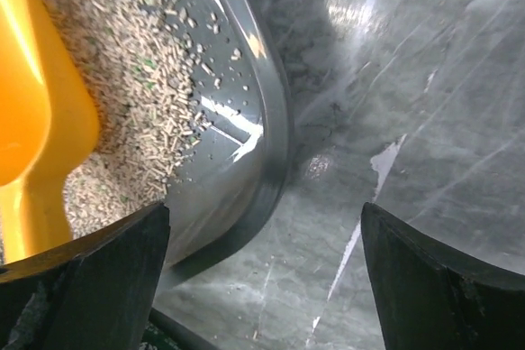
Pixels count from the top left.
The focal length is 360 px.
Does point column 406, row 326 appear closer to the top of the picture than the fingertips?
No.
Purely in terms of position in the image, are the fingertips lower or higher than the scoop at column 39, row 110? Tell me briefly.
In the image, the fingertips appear lower than the scoop at column 39, row 110.
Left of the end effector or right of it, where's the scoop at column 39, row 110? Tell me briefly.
It's left for the scoop at column 39, row 110.
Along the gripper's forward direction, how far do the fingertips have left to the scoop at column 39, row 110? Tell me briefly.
I'd say 40 mm.
